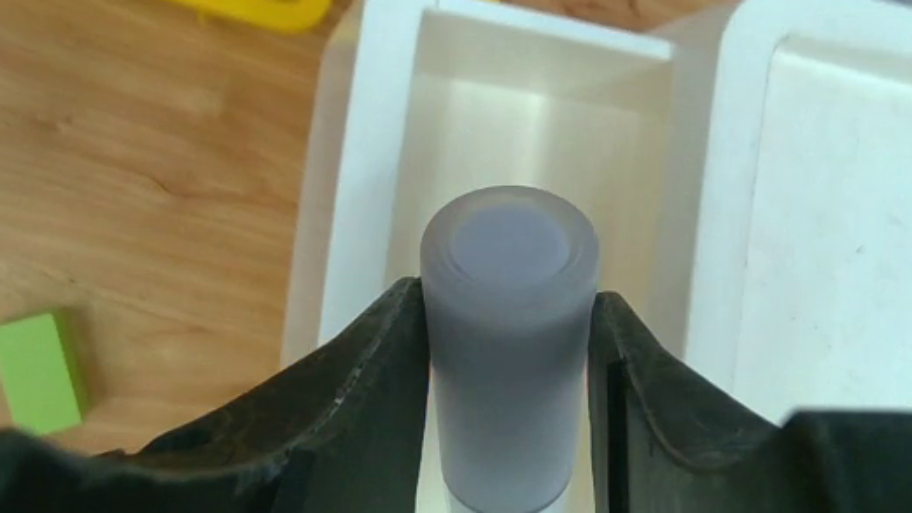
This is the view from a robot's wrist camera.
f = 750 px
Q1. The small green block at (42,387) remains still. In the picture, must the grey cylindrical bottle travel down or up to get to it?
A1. down

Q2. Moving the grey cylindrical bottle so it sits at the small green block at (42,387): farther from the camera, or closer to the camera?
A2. farther

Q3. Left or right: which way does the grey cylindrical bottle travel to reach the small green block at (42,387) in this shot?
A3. left

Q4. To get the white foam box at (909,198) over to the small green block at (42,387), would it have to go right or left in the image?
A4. left

